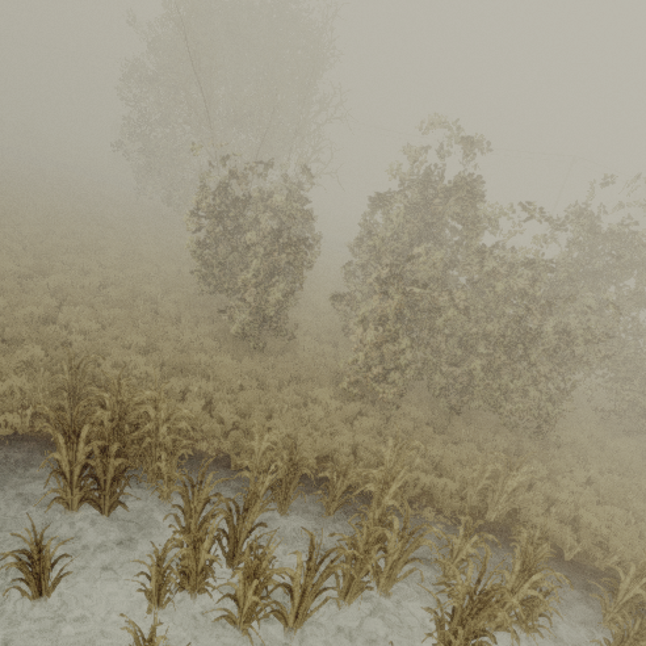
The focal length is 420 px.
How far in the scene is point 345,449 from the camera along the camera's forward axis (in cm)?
853

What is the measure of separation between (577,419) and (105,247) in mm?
19205

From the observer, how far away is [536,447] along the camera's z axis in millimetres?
10453

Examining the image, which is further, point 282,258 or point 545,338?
point 282,258

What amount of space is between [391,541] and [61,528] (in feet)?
15.5

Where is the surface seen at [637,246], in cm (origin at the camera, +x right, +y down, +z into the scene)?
(854, -206, 1111)

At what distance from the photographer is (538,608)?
18.2ft

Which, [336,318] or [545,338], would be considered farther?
[336,318]

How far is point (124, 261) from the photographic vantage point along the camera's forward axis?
1675cm

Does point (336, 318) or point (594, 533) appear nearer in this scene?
point (594, 533)

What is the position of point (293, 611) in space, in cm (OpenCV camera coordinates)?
(-36, 361, 506)

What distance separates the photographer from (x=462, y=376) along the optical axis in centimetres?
1071

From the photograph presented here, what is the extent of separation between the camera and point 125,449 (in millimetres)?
6005

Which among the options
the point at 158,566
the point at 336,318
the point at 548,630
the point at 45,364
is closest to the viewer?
the point at 158,566

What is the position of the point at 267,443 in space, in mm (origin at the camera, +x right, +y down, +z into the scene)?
(-964, 2119, 7290)

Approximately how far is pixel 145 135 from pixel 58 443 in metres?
22.4

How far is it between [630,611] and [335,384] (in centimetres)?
785

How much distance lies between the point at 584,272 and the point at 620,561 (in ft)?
25.4

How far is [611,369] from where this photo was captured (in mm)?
12128

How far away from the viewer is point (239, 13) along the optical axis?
22.9 m

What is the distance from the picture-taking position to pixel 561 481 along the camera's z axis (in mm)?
8991

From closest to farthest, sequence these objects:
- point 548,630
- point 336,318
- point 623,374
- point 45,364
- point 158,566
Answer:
point 158,566, point 548,630, point 45,364, point 623,374, point 336,318
